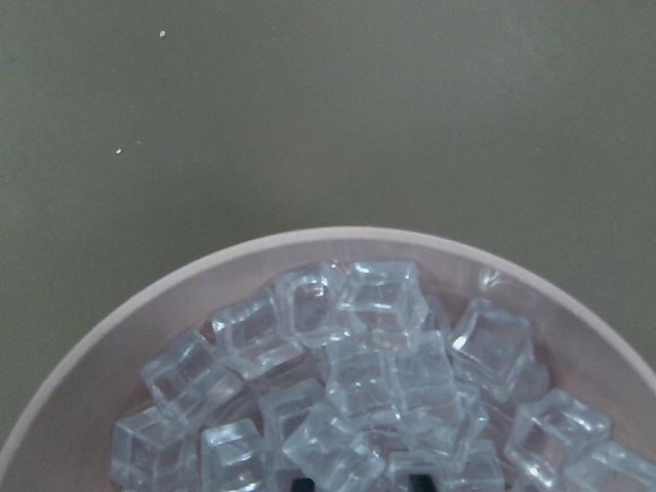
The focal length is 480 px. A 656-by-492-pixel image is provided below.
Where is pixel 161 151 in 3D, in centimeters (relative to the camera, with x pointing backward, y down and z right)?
(-23.6, -4.8, -8.3)

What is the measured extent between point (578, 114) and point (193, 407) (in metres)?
0.22

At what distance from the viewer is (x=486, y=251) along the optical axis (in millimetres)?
229

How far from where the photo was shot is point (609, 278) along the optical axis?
0.23 m

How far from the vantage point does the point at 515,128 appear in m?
0.24

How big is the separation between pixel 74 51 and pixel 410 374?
0.750 feet

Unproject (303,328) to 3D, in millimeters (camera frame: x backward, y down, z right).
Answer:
(-152, 25, -8)

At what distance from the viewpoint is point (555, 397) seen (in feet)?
0.51

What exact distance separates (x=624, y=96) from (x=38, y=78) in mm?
296

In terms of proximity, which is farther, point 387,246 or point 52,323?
point 52,323

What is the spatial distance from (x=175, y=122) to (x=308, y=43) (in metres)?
0.08

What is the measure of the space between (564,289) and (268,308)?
0.15 metres

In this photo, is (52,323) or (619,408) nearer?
(619,408)

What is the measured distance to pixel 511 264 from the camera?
224 mm

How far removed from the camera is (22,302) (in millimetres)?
227

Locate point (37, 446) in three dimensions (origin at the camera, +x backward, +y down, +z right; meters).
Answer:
(-0.134, 0.056, -0.083)

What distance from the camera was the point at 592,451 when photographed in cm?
14.8

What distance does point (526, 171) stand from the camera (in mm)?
234

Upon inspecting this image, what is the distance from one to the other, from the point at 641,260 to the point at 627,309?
0.080 feet

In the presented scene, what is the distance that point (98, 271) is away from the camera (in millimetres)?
229

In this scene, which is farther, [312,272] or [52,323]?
[52,323]
